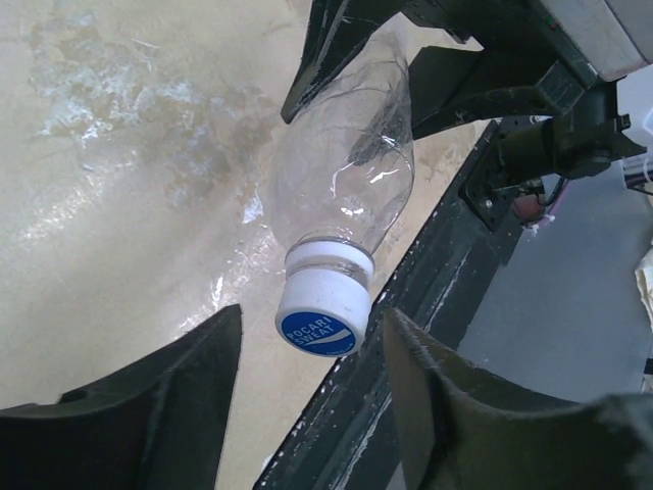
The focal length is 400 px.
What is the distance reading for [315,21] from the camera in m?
0.20

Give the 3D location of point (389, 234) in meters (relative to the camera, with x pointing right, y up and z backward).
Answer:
(0.055, 0.014, -0.390)

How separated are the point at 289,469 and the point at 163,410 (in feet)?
0.87

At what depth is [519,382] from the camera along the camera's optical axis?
47.0 centimetres

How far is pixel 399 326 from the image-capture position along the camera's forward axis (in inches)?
4.80

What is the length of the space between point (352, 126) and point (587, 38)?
0.08m

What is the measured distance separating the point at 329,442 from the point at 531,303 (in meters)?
0.32

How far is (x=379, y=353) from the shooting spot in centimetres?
36.5

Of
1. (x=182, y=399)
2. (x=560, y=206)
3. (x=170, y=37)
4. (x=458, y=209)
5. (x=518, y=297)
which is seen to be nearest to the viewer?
(x=182, y=399)

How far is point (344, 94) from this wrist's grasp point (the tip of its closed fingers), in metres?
0.09

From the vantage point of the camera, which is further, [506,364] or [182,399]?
[506,364]

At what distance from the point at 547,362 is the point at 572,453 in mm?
540

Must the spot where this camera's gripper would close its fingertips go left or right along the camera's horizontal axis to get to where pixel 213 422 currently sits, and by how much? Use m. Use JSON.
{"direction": "left", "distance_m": 0.027}

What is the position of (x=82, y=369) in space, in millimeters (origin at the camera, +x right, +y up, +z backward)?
(-155, -75, -243)

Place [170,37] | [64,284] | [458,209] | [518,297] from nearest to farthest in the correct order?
1. [64,284]
2. [170,37]
3. [458,209]
4. [518,297]

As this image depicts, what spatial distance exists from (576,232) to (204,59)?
54.9 centimetres

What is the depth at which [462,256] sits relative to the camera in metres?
0.44

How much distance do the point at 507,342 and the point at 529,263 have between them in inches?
4.29

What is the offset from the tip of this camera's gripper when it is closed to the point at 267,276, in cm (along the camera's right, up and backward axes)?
(-4.4, 0.2, -16.8)

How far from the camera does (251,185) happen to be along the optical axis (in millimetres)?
317

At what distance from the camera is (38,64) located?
0.807 ft

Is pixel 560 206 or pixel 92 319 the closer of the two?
pixel 92 319

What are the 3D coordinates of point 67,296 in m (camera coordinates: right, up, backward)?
(-0.164, -0.030, -0.243)

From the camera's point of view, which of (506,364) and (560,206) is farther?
(560,206)

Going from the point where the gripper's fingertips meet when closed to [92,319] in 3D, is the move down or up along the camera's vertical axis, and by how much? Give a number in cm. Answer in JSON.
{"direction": "down", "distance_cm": 2.0}

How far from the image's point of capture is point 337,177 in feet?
0.47

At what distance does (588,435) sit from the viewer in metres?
0.04
